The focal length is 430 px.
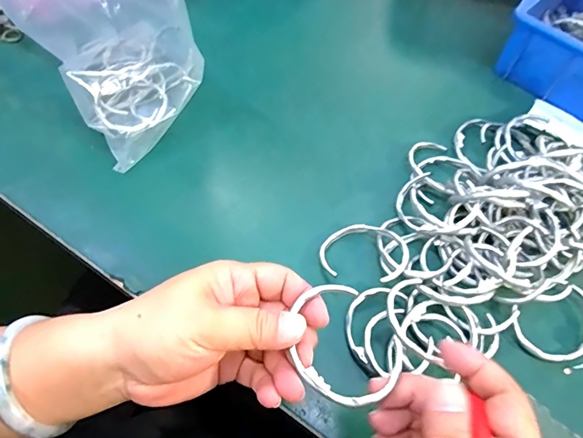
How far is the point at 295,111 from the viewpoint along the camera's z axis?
0.446m

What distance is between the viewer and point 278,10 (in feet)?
1.748

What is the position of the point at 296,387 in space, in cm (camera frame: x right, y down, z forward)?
(0.3, 8.9, 22.6)

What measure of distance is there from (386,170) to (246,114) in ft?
0.495

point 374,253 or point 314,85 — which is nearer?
point 374,253

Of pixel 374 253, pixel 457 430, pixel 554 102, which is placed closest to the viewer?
pixel 457 430

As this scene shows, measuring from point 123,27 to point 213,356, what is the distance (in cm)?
32.7

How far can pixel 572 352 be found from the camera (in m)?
0.315

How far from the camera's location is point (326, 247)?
0.351 metres

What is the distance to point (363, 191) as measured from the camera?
0.386 metres

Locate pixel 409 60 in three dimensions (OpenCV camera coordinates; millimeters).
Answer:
(137, -183, 493)

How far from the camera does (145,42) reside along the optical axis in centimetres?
43.5

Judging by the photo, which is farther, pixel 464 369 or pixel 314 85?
pixel 314 85

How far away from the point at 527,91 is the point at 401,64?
0.138m

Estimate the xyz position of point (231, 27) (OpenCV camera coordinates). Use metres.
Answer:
(-0.071, -0.224, 0.501)

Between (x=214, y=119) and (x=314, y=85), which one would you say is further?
(x=314, y=85)

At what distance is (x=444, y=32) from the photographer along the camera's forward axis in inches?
20.54

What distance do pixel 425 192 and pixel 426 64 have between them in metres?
0.186

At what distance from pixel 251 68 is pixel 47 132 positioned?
0.708 ft

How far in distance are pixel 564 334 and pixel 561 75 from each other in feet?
0.870

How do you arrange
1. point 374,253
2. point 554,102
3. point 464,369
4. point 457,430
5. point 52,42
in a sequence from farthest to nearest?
point 554,102, point 52,42, point 374,253, point 464,369, point 457,430

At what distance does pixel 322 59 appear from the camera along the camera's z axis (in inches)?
19.48

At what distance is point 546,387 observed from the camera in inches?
11.88
